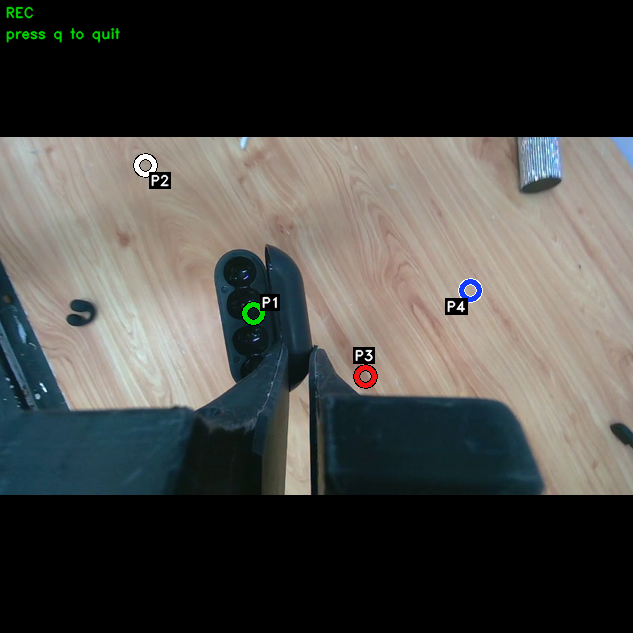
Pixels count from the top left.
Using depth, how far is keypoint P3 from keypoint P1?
It's about 8 in.

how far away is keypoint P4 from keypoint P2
About 15 in apart.

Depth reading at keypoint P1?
Around 6 in.

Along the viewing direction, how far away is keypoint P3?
Depth: 13 in.

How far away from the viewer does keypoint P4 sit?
14 in, roughly.

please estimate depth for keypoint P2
Its depth is about 14 in.

